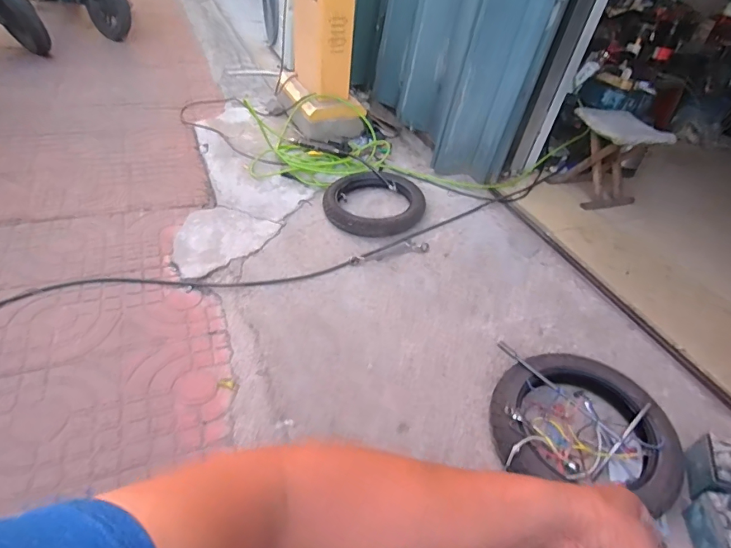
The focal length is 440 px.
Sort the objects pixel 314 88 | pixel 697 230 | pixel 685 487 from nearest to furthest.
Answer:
pixel 685 487, pixel 697 230, pixel 314 88

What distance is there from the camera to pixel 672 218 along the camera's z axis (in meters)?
1.684

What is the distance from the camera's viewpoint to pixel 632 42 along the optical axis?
2171 millimetres

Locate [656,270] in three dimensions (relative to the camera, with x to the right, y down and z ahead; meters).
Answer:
(0.924, -0.012, 1.385)

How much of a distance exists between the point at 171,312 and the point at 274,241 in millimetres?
373

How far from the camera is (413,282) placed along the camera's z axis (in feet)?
4.103

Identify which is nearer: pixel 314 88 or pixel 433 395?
pixel 433 395

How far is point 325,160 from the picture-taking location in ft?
5.779

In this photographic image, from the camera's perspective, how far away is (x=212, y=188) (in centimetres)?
154.3

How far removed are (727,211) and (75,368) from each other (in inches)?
91.02

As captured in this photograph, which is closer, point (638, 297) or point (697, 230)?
point (638, 297)

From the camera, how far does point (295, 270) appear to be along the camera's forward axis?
1.248m

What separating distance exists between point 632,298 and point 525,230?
37.7 cm

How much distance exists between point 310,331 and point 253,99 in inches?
64.66

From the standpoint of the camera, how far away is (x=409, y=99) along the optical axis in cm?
190.6

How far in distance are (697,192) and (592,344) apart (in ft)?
4.128

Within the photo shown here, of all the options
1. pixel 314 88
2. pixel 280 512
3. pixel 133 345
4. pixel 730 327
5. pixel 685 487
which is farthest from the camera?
pixel 314 88

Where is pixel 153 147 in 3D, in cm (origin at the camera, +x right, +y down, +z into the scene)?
(-85.4, -51.1, 176.0)

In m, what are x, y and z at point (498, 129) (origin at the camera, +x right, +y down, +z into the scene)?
(0.462, -0.503, 1.517)

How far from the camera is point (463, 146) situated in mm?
1601

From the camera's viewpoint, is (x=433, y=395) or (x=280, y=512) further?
(x=433, y=395)

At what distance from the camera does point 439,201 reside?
1.511 metres

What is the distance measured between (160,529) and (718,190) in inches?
94.05
